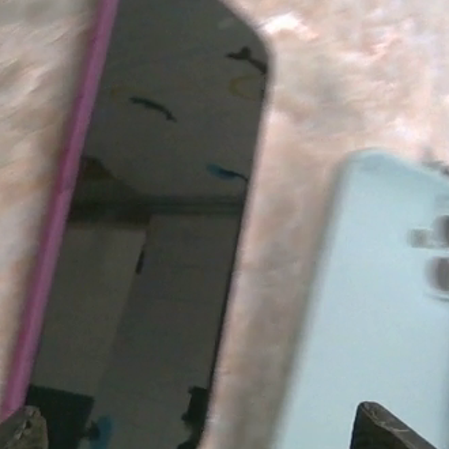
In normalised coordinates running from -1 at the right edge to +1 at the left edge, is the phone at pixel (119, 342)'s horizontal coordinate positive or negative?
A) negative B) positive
B) positive
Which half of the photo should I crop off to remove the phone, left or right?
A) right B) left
B) left
